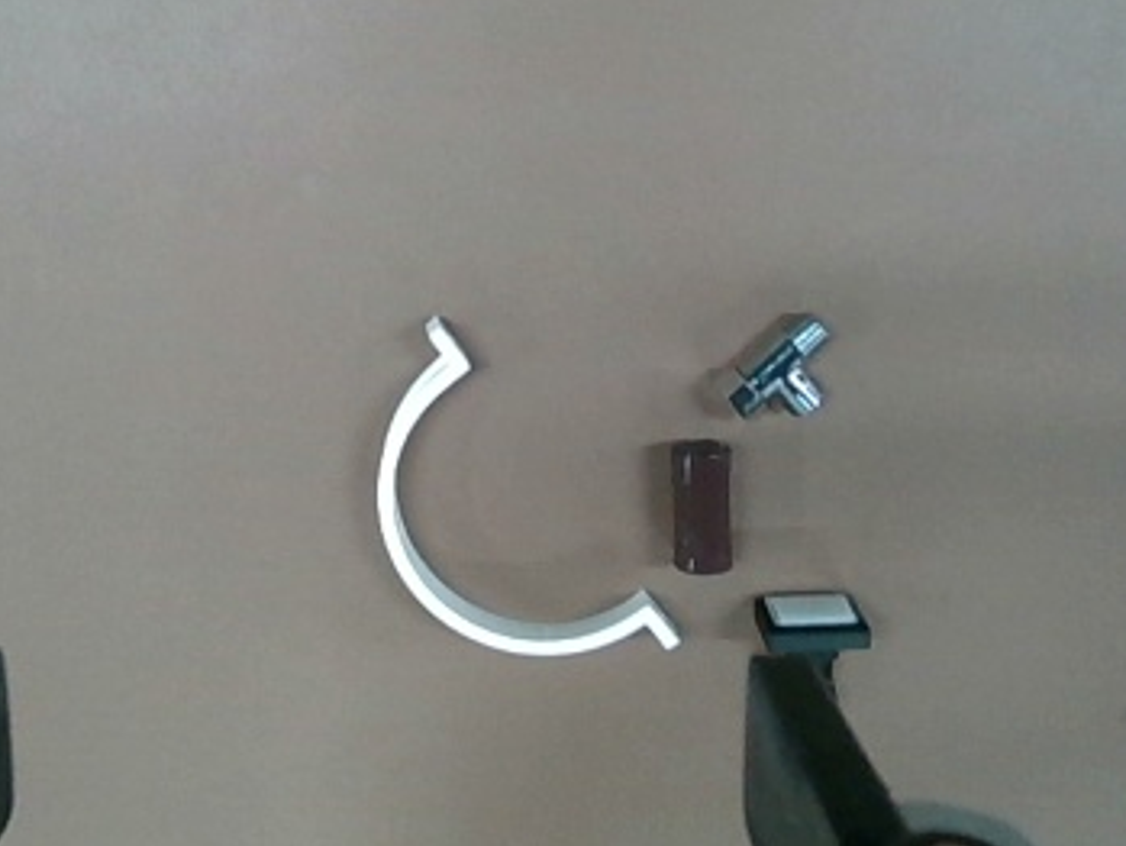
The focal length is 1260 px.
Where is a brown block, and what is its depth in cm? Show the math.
Position in the image: (701, 505)
Opposite edges: (699, 440), (703, 572)
Apparent size = √((703 - 699)² + (572 - 440)²) = 132 px
Physical size ≈ 6.5 cm
Distance = focal length × physical size / apparent size = 1260 × 6.5 / 132 = 62.0 cm
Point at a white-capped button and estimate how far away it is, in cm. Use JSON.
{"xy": [808, 615], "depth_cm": 61.3}
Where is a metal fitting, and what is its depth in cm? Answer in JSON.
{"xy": [785, 372], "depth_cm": 60.6}
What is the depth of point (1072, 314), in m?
0.62
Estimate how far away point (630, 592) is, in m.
0.64
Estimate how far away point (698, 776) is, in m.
0.65
